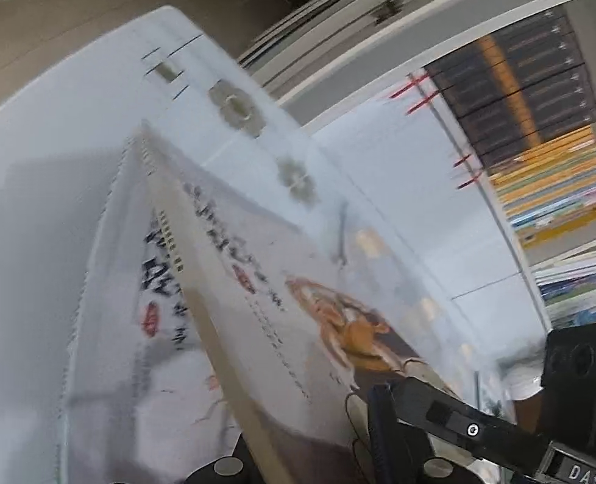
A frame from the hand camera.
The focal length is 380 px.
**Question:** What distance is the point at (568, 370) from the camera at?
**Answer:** 17.0 cm

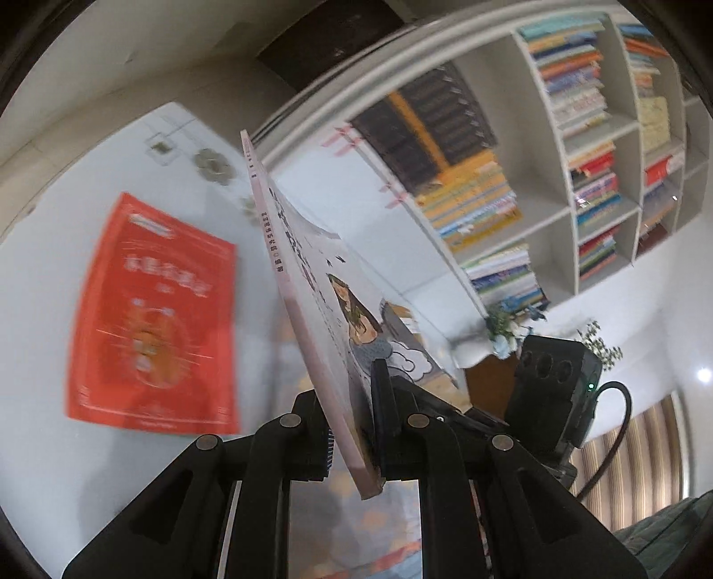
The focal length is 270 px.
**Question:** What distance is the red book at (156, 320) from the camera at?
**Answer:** 19.4 cm

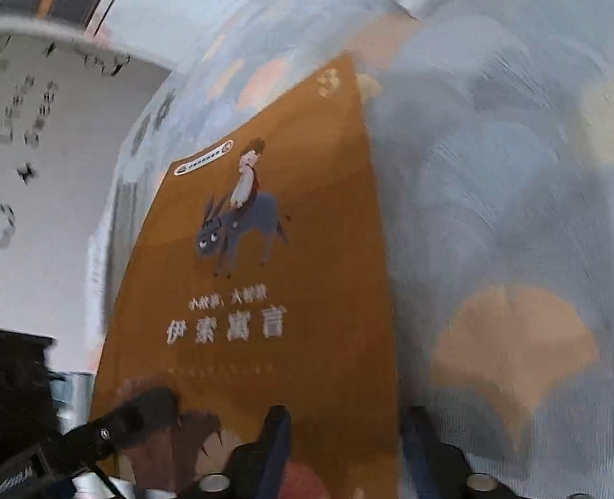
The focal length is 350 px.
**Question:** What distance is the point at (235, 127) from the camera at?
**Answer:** 25.3 cm

